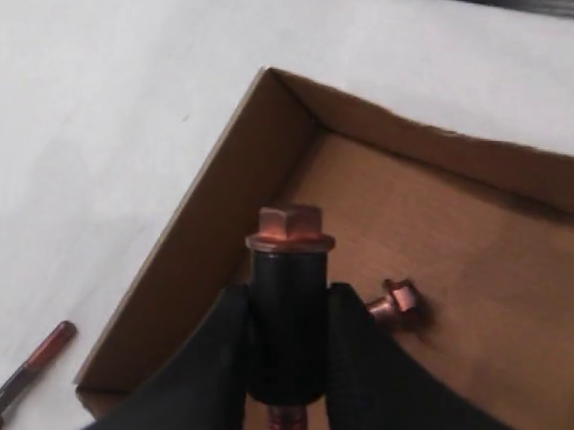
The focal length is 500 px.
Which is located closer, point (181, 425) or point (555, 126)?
point (181, 425)

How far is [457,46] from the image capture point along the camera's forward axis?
0.726 ft

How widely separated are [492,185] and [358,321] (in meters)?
0.119

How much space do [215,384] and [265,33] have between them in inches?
9.34

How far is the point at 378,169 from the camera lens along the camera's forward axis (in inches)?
8.53

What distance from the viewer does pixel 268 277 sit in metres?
0.106

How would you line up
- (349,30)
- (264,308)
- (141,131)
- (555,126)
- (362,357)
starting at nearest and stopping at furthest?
(362,357)
(264,308)
(555,126)
(349,30)
(141,131)

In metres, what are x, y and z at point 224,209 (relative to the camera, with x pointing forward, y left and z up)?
(0.211, 0.027, 0.002)

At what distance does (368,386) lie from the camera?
0.258 ft

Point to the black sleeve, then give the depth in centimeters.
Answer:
(288,316), 10.6 centimeters

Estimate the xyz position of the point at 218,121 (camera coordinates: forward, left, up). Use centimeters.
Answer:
(27.0, 3.8, 5.2)

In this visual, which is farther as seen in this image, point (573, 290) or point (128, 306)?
point (128, 306)

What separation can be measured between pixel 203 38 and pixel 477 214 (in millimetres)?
197

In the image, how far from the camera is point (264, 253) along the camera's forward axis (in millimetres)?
106

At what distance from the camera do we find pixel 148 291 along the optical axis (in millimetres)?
201

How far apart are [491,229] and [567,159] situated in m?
0.051

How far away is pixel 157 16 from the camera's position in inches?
12.93

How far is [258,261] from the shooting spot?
108mm
